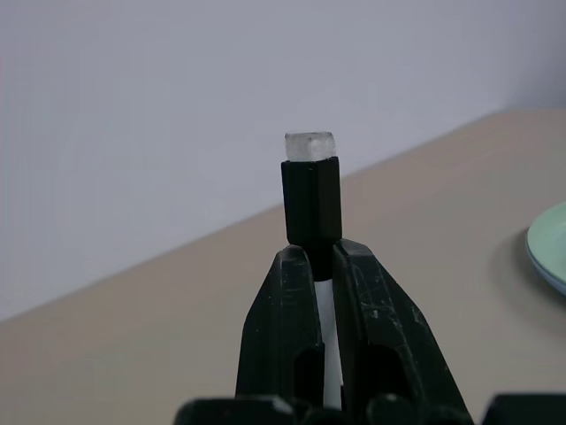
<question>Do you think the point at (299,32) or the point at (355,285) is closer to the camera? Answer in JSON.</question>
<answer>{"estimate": "point at (355,285)"}</answer>
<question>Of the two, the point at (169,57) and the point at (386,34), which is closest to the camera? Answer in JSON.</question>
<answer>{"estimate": "point at (169,57)"}</answer>
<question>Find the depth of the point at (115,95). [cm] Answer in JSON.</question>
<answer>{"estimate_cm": 45.6}</answer>
